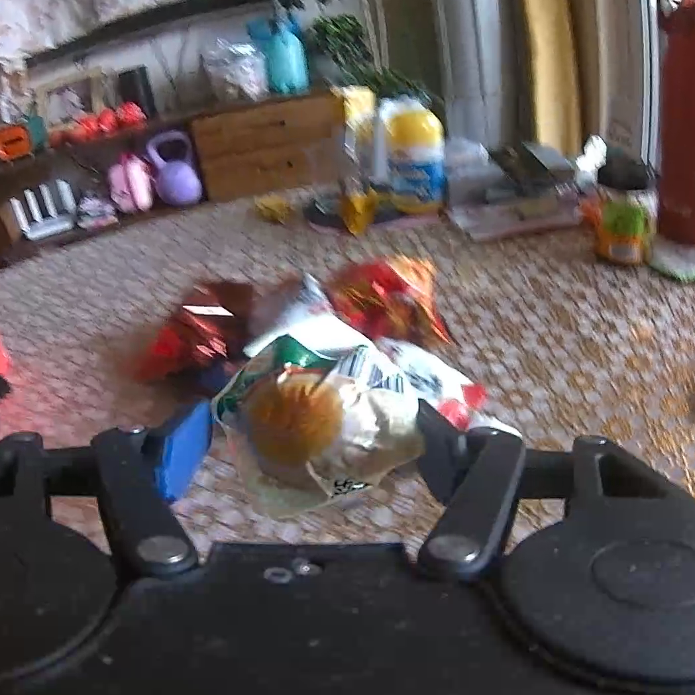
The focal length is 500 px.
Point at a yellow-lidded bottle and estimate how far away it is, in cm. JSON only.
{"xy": [414, 132], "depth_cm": 48.0}
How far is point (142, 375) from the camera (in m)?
0.35
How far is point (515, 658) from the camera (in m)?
0.04
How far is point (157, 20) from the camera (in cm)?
156.2
